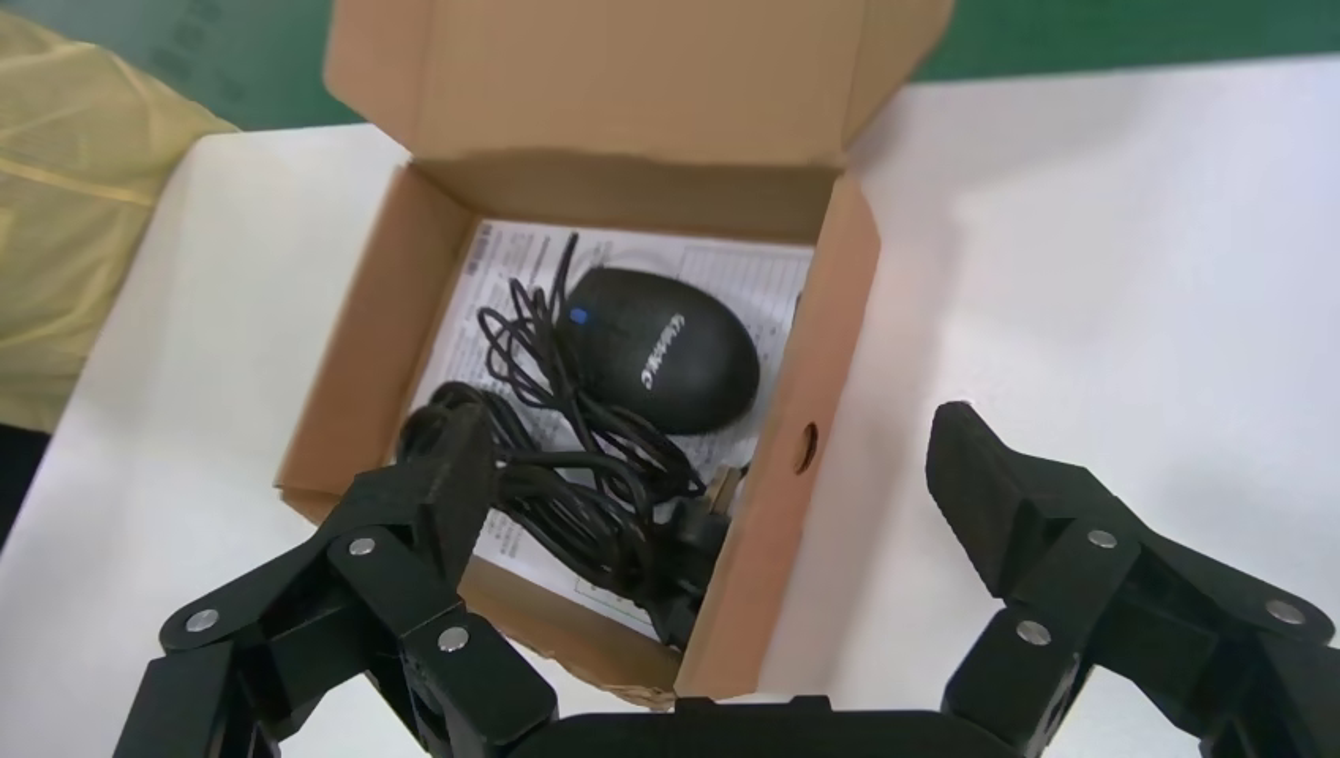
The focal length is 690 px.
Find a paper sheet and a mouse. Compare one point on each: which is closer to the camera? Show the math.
Paper sheet: at (751, 275), depth ≈ 29.1 cm
Mouse: at (658, 340), depth ≈ 25.8 cm
Depths: 25.8 < 29.1
Answer: mouse
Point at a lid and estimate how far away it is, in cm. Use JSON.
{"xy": [710, 82], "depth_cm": 25.9}
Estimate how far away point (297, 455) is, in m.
0.327
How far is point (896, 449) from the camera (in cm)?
24.6
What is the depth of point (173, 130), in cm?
60.5
